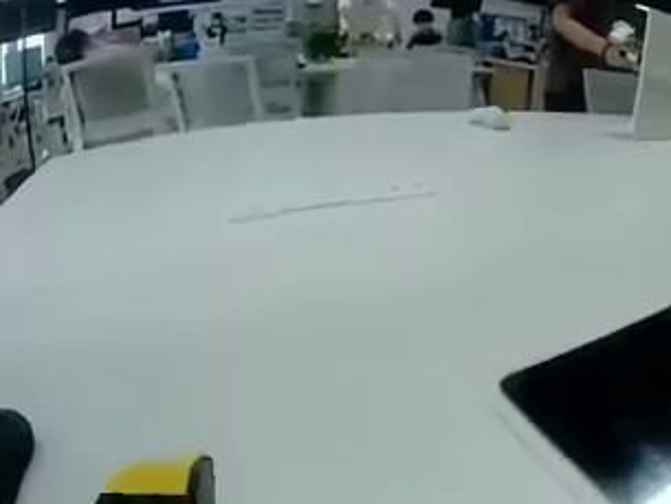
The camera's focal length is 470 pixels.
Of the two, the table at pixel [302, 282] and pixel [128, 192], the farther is pixel [128, 192].
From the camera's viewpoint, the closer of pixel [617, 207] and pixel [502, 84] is pixel [617, 207].
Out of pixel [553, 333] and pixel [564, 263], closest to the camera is pixel [553, 333].
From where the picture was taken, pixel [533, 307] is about 413 millimeters away.
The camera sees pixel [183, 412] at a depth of 318 millimeters.
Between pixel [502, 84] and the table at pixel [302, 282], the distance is 4144 millimeters.
